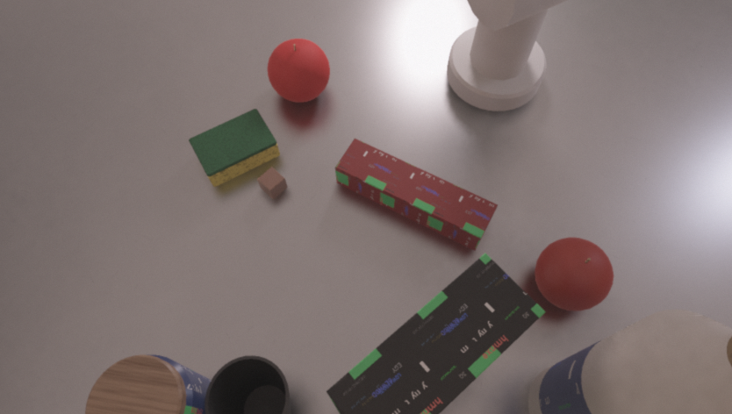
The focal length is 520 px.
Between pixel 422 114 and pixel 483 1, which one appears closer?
pixel 483 1

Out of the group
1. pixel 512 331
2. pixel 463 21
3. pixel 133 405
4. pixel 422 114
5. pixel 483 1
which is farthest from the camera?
pixel 463 21

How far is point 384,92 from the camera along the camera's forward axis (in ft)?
2.422

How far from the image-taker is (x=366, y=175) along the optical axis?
2.076ft

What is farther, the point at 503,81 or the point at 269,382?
the point at 503,81

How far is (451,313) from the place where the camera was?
0.380 metres

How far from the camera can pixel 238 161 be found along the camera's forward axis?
2.144 feet

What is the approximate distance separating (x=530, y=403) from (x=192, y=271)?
0.408m

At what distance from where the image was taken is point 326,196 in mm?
667

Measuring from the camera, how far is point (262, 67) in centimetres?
75.9

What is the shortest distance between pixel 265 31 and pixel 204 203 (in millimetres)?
295

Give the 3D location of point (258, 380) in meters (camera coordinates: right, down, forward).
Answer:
(-0.111, 0.180, 0.542)

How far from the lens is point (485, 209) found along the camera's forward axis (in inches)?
24.12

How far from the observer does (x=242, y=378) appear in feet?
1.703

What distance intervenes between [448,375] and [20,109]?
0.698 metres

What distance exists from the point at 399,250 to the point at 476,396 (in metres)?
0.184

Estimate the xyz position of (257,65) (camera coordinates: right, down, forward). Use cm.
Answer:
(-15.7, -20.6, 76.0)
